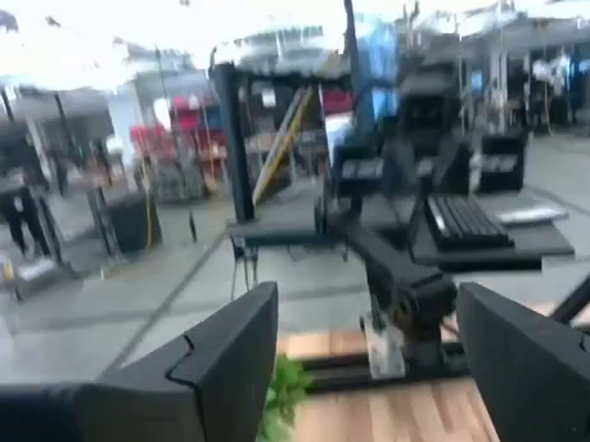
depth of pixel (112, 216):
14.0 feet
measured depth of pixel (48, 59):
14.4 feet
pixel (419, 436) depth:
1.6 feet
less depth (pixel (282, 429) vs pixel (84, 126)):
Pixel (282, 429)
spatial distance pixel (48, 59) to pixel (287, 52):
7.9 feet
pixel (287, 52) distance from lens:
14.9 feet
